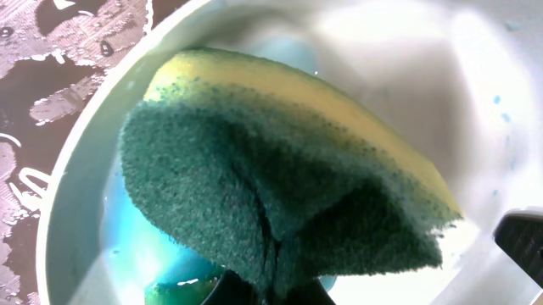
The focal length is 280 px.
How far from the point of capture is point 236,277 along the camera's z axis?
6.6 cm

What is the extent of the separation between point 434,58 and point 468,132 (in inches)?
1.45

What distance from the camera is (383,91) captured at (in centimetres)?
9.2

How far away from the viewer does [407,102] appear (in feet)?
0.32

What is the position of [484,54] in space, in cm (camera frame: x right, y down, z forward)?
(7.3, -3.4, 9.4)

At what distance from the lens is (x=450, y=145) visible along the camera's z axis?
0.355 feet

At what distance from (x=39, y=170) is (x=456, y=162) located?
145 millimetres

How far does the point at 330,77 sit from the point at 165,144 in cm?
5.3

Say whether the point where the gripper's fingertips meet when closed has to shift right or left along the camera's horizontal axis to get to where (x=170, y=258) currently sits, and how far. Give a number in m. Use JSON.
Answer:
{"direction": "left", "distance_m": 0.035}

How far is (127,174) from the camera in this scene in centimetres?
7.5

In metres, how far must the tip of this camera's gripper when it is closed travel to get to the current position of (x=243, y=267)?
0.03

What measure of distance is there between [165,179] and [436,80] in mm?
94

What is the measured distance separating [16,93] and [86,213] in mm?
37

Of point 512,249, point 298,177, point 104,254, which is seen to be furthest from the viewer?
point 512,249

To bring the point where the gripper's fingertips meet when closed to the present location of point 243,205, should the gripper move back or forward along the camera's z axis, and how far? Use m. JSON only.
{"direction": "back", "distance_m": 0.025}

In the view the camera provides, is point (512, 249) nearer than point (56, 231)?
No

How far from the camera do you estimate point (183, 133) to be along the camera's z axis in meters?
0.07

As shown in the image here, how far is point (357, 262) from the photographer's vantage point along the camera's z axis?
0.06 meters

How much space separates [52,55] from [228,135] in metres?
0.05

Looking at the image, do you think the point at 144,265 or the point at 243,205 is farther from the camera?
the point at 144,265

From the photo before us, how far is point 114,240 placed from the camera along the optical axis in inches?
3.56

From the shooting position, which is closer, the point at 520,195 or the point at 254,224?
the point at 254,224

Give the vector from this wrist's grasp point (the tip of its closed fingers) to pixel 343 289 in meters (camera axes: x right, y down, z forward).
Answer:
(0.033, 0.028, 0.030)

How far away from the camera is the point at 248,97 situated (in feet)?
0.21

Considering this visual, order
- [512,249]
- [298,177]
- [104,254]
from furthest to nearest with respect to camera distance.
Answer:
1. [512,249]
2. [104,254]
3. [298,177]

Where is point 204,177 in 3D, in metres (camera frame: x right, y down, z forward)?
(-0.017, 0.006, 0.070)

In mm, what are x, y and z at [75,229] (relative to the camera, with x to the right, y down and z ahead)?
(-59, 23, 82)
